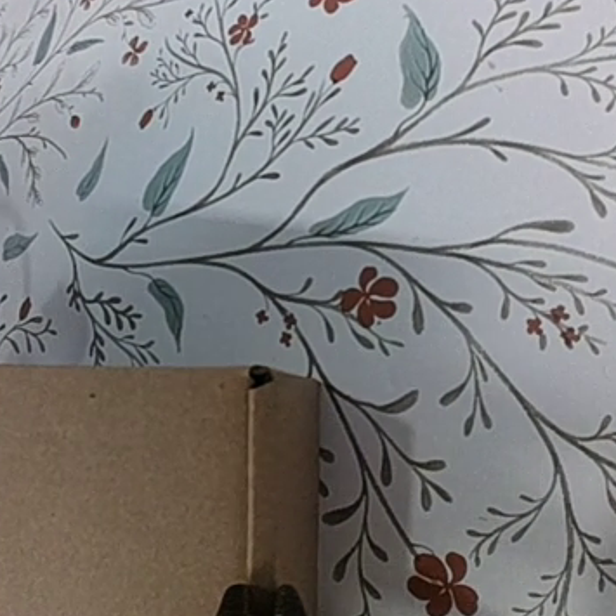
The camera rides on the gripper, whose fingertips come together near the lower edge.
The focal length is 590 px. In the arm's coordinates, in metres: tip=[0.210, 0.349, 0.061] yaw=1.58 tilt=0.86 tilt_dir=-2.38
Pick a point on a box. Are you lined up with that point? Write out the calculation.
Box: at (45, 535)
Going straight down, the gripper lands at: (284, 598)
Gap right in the image ≈ -0.033 m
Gap up in the image ≈ 0.011 m
Image right, in the arm's axes = (cos(yaw), sin(yaw)) = (cos(1.58), sin(1.58)) = (-0.009, 1.000)
Image up, in the arm's axes = (-sin(yaw), cos(yaw)) = (-1.000, -0.009)
Move = gap right × image right + gap up × image up = -0.033 × (-0.009, 1.000) + 0.011 × (-1.000, -0.009) = (-0.011, -0.033) m
Goal = tip + move = (0.210, 0.349) + (-0.011, -0.033) = (0.199, 0.316) m
Distance to move = √((-0.011)² + (-0.033)²) = 0.035 m
Lined up (within 0.02 m)? 0.035 ≥ 0.02, so no
